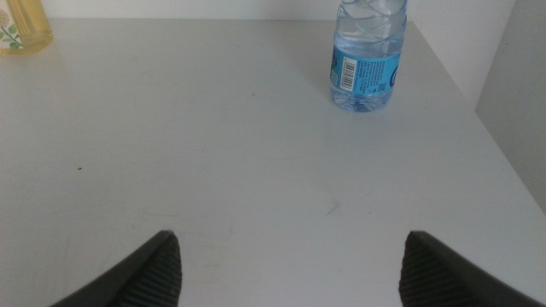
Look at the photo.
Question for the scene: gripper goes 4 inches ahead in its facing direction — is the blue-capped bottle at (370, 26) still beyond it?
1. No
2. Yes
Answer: 2
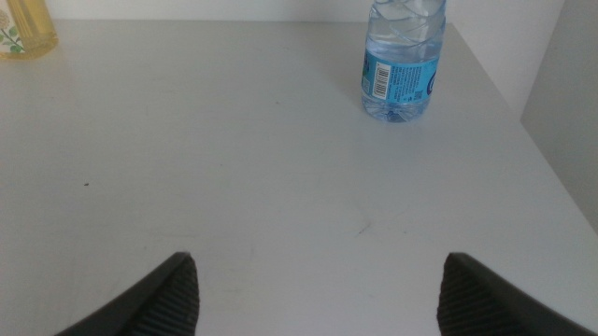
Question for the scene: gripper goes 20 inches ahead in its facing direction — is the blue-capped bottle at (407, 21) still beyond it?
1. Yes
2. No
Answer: 2
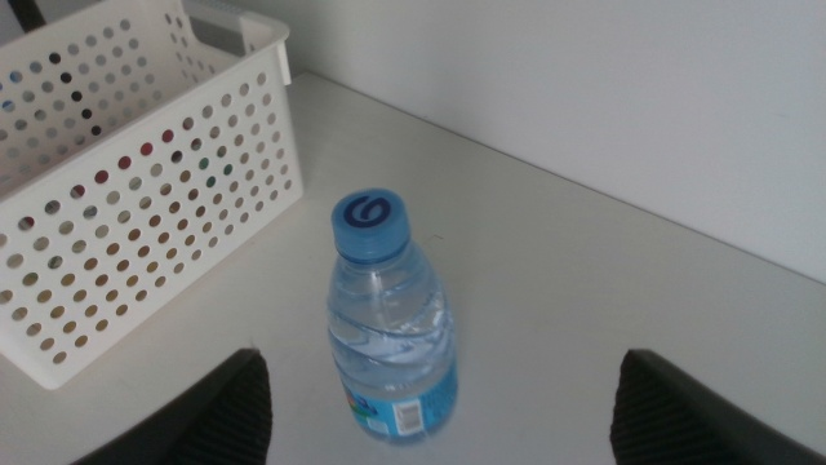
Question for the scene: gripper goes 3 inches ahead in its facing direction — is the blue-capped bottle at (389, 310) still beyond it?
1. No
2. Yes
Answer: 2
